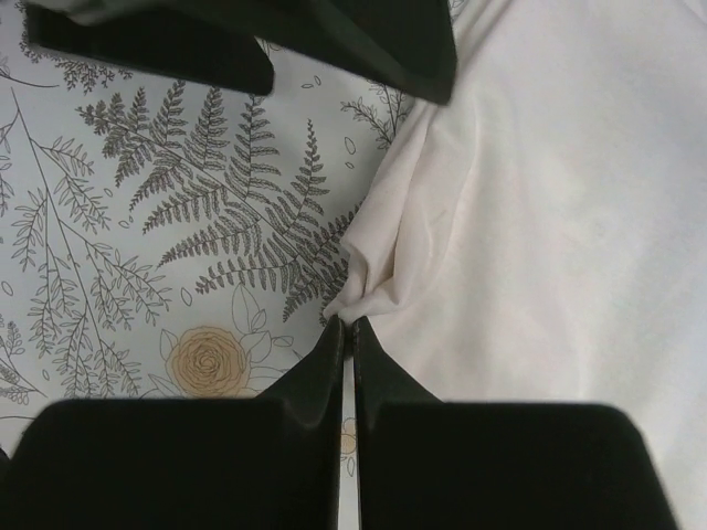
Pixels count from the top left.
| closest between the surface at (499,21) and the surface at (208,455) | The surface at (208,455). |
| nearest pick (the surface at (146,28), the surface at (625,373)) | The surface at (146,28). |
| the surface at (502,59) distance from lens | 0.188 meters. |
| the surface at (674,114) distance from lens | 0.190 meters. |
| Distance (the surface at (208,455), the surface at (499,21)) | 0.211 meters. |
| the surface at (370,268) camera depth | 0.144 meters. |
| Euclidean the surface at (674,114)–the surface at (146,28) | 0.216 meters. |
